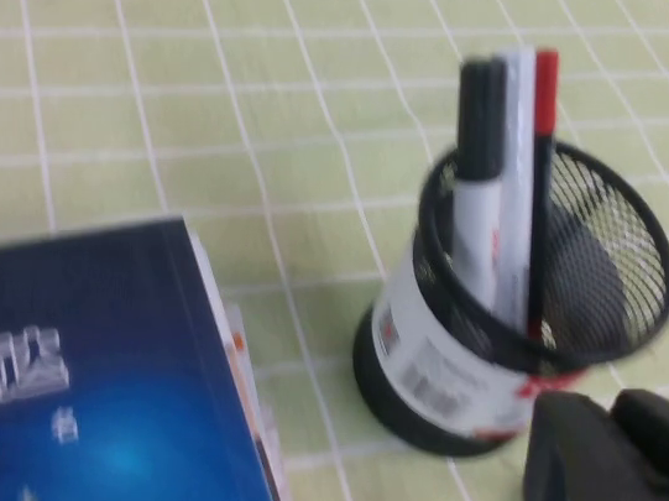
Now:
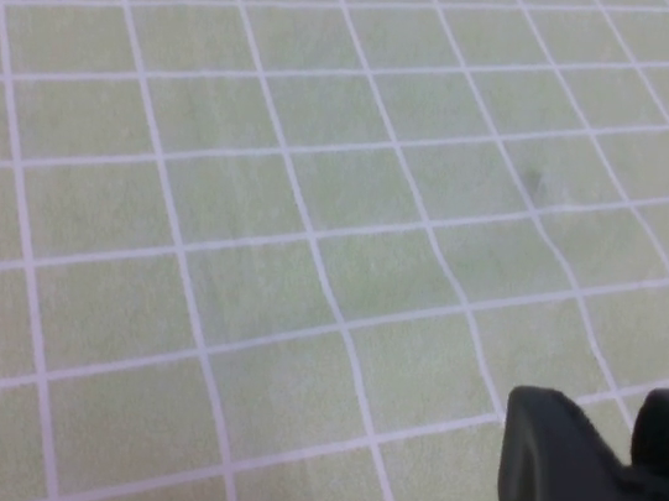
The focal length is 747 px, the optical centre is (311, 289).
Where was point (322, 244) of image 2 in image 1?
[326, 96]
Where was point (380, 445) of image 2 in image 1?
[363, 211]
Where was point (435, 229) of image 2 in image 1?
[405, 91]
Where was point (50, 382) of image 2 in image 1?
[156, 162]
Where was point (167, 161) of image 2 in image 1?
[222, 41]
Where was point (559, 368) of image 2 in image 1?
hidden
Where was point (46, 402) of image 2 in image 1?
[154, 172]
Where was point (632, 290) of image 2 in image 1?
hidden
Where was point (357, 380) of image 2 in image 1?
[349, 175]
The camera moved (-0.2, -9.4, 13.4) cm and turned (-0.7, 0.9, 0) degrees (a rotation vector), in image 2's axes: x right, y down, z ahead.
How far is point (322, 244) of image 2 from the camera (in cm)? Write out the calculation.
In image 1: (326, 96)
Lens distortion: small
With the camera's turn undone = (326, 96) rotated by (0.7, -0.9, 0) degrees = (314, 86)
Shift in y = 86 − 244 = -158 px
Pixels from centre = 86 − 289 = -203 px
Depth = (focal length × move down − pixels from centre × move ahead) / shift = (747 × (-9.4) − (-203) × 13.4) / (-158) = (-7021.8 − (-2720.2)) / (-158) = -4301.6 / (-158) = 27.2 cm
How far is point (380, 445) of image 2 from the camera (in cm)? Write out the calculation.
In image 1: (363, 211)
Lens distortion: small
With the camera's turn undone = (363, 211) rotated by (0.7, -0.9, 0) degrees = (351, 202)
Shift in y = 202 − 445 = -243 px
Pixels from centre = 202 − 289 = -87 px
Depth = (focal length × move down − pixels from centre × move ahead) / shift = (747 × (-9.4) − (-87) × 13.4) / (-243) = (-7021.8 − (-1165.8)) / (-243) = -5856 / (-243) = 24.1 cm
